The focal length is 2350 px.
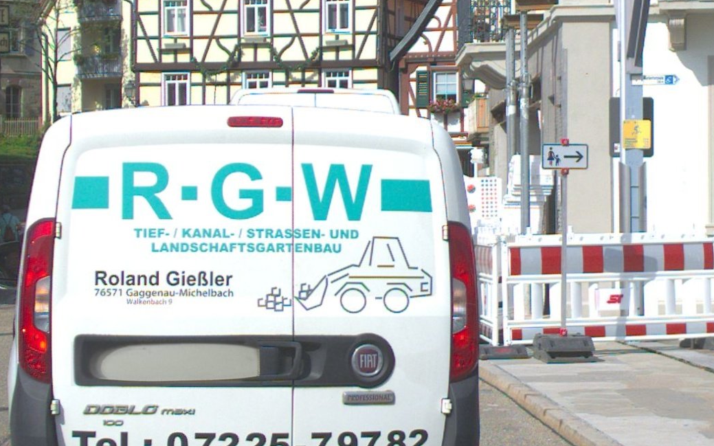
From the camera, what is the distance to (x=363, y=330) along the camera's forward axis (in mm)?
8376

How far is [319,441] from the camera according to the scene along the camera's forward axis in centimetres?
835

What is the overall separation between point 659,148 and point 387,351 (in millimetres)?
15312

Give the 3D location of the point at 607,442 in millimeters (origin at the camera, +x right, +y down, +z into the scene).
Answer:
(1469, 1278, 13757)

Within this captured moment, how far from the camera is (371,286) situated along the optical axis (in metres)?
8.38

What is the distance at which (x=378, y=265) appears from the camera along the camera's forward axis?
840cm

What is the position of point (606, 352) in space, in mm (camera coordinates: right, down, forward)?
(2241, 1154, 21120)

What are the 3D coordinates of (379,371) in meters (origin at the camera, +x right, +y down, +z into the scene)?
(0.08, 0.53, 8.39)

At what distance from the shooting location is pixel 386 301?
27.6 feet

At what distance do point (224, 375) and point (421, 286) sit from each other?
2.59 feet

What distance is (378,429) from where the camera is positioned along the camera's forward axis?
842 centimetres

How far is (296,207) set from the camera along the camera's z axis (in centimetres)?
840

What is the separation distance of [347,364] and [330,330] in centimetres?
13

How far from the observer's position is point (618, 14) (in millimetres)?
27481

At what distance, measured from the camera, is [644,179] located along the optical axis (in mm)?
23296

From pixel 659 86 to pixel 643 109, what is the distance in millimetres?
276
